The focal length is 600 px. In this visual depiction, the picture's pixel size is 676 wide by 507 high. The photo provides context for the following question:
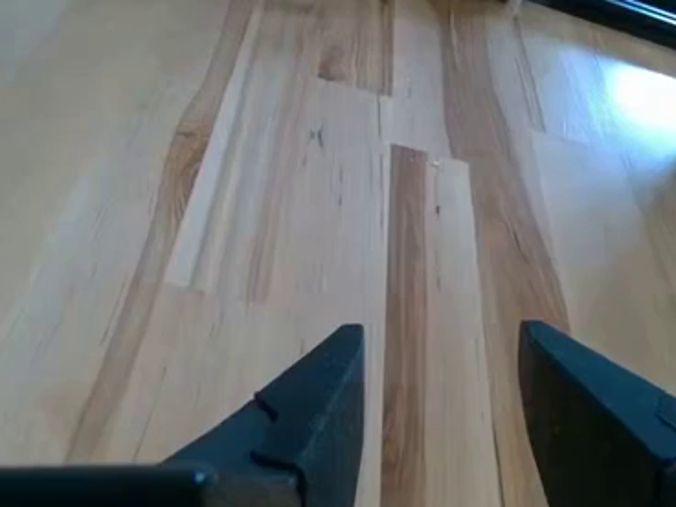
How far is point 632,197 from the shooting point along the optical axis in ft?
1.120

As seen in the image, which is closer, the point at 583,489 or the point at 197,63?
the point at 583,489

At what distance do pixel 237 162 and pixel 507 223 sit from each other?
13.7 cm

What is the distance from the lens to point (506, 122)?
0.356 m

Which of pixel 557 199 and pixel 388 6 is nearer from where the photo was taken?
pixel 557 199

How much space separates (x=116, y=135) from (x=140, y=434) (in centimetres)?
13.8

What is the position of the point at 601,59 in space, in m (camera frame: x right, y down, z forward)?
(0.205, -0.151, 0.442)

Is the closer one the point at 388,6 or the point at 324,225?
the point at 324,225

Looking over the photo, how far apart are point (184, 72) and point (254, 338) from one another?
15.7 centimetres

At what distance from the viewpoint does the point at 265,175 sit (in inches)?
10.97

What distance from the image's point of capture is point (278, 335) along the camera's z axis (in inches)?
9.00

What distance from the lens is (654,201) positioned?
344 millimetres

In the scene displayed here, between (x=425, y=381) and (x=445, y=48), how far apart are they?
0.818ft

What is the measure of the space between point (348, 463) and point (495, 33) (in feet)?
1.331

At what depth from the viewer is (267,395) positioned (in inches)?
3.02

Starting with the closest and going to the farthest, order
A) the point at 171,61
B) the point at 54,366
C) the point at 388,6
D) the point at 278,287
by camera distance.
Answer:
the point at 54,366, the point at 278,287, the point at 171,61, the point at 388,6

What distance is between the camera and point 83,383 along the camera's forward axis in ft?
0.660

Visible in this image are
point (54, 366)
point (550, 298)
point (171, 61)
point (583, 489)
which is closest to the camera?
point (583, 489)

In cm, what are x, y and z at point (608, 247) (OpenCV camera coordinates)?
(14.5, -0.3, 30.7)

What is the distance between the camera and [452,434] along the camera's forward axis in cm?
22.0

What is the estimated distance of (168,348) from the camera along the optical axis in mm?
215

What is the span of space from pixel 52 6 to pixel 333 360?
0.307 meters

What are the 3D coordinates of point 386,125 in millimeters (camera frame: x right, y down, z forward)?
(27, -70, 324)
